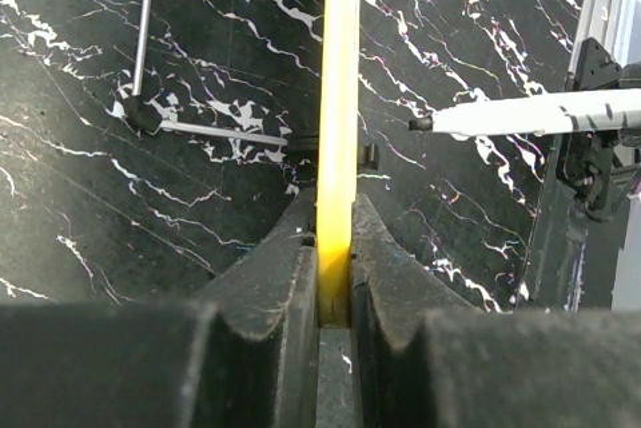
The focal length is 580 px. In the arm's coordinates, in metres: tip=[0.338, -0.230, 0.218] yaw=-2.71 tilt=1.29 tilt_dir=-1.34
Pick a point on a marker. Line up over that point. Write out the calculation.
Marker: at (614, 113)
Going straight down, the gripper lands at: (117, 273)
Gap right in the picture ≈ 0.049 m
Gap up in the picture ≈ 0.019 m
Picture right, in the arm's axes = (cos(yaw), sin(yaw)) = (cos(-2.71), sin(-2.71)) = (-0.908, -0.418)
Picture up, in the arm's axes = (-sin(yaw), cos(yaw)) = (0.418, -0.908)
Move = gap right × picture right + gap up × picture up = 0.049 × (-0.908, -0.418) + 0.019 × (0.418, -0.908) = (-0.037, -0.038) m
New position = tip + move = (0.338, -0.230) + (-0.037, -0.038) = (0.301, -0.268) m
Length of the move = √((-0.037)² + (-0.038)²) = 0.053 m
Lined up before moving (within 0.02 m)? 0.053 ≥ 0.02, so no
